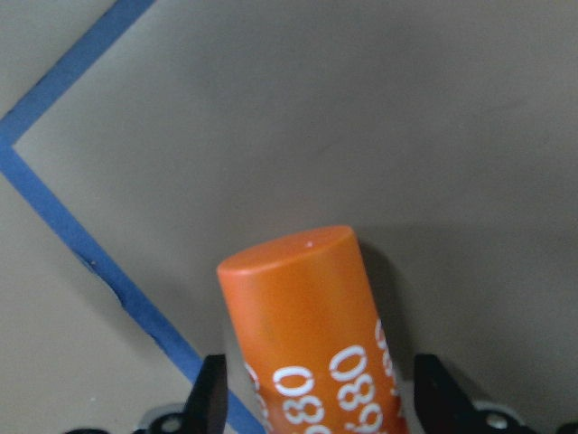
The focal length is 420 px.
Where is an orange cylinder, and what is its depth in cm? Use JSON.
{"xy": [308, 325], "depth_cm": 11.5}
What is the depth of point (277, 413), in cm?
12.2
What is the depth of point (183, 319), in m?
0.163
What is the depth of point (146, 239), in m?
0.160
